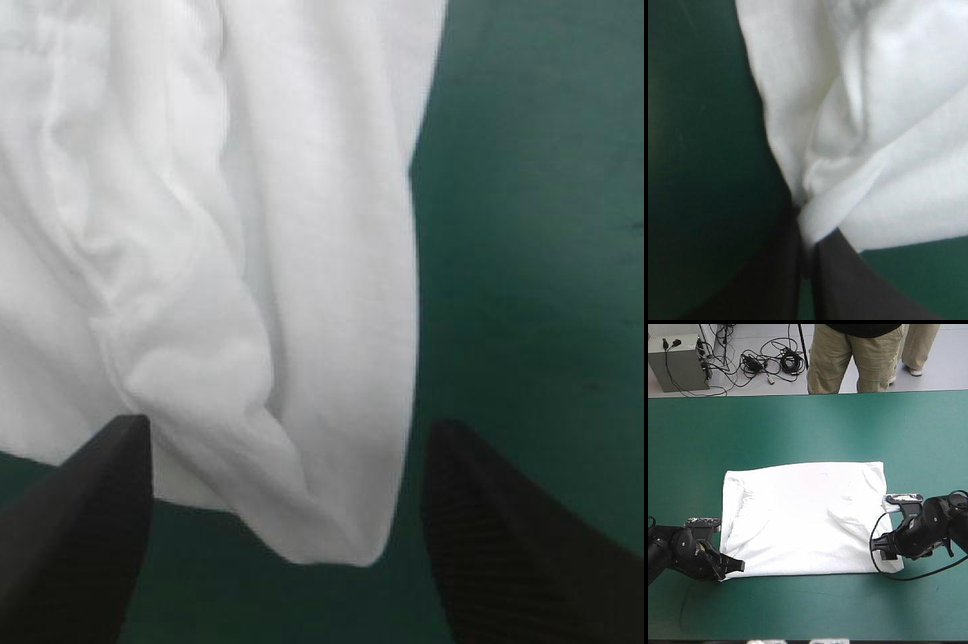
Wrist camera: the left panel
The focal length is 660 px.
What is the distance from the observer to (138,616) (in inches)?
6.99

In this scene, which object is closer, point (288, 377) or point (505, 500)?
point (505, 500)

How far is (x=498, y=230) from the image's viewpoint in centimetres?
13.4

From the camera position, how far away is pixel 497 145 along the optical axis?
0.130 metres

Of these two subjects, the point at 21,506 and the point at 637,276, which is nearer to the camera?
the point at 21,506

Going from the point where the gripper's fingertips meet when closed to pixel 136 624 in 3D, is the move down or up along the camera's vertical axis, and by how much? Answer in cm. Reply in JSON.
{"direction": "down", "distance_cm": 5.4}

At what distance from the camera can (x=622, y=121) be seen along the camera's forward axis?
12.6 cm

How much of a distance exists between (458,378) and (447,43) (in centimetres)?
6.7

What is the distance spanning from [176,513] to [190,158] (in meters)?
0.087

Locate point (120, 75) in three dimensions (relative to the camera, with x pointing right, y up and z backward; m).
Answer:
(-0.039, 0.047, -0.124)

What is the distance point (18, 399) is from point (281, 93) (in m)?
0.091

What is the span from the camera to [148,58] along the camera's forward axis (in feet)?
0.404

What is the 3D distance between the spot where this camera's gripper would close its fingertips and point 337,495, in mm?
25

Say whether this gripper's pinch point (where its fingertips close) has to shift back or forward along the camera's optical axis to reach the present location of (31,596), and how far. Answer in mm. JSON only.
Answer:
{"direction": "back", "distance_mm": 55}

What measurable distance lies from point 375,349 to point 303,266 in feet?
0.072

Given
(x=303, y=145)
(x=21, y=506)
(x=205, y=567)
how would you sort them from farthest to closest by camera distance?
(x=205, y=567) → (x=303, y=145) → (x=21, y=506)

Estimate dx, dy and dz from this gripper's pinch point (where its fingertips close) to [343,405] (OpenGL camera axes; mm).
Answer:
(11, 9, -14)

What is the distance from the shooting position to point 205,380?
0.132m

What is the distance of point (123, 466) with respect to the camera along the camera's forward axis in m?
0.101

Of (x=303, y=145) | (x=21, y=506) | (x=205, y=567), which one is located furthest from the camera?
(x=205, y=567)

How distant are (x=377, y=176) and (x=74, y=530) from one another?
0.261 ft

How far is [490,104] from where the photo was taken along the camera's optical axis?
128mm

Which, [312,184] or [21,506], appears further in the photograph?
[312,184]

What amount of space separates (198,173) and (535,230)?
0.221 feet

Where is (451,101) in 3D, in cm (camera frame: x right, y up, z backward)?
(2.5, 4.3, -12.9)

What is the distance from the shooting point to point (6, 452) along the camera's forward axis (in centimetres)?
16.0

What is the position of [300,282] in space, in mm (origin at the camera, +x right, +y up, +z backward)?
(-4, 8, -132)
